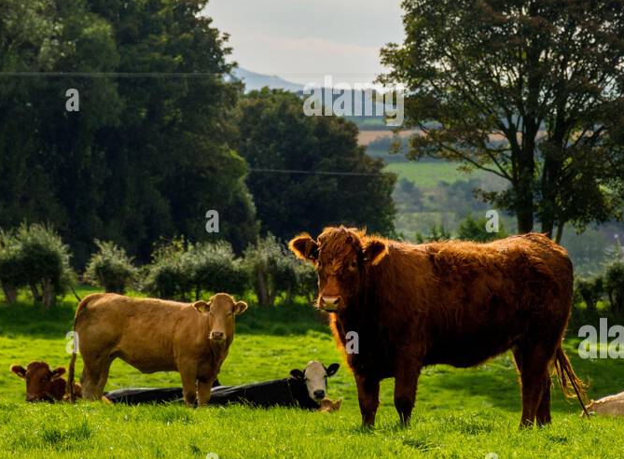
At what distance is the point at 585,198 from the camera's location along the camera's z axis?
3985cm

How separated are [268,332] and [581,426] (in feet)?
80.3

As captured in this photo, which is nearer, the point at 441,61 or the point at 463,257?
the point at 463,257

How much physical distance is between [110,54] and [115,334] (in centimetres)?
5083

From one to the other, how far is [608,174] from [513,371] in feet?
37.6

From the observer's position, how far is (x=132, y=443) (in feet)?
39.8

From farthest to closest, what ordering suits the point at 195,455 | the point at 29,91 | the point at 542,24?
1. the point at 29,91
2. the point at 542,24
3. the point at 195,455

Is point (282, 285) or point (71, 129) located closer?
point (282, 285)

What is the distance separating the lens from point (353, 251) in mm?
12181

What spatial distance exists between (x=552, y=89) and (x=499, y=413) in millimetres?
23159

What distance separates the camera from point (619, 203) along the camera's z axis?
41.4 metres

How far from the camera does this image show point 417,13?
4148cm

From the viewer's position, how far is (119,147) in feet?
237

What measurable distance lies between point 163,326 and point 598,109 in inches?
958

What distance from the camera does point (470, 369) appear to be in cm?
3183

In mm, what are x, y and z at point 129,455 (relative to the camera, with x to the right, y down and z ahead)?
(-1706, 2108, 11272)

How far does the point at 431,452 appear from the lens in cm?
1099

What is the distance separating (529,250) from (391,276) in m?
1.86

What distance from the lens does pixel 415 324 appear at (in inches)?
491

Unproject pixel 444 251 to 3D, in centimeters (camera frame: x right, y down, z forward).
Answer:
(146, 24, 1302)

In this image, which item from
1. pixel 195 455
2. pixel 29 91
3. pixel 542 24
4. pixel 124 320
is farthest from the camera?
pixel 29 91

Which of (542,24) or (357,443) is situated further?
(542,24)

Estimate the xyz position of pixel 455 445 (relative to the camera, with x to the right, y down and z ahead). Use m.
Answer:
(1.39, 2.07, 11.48)
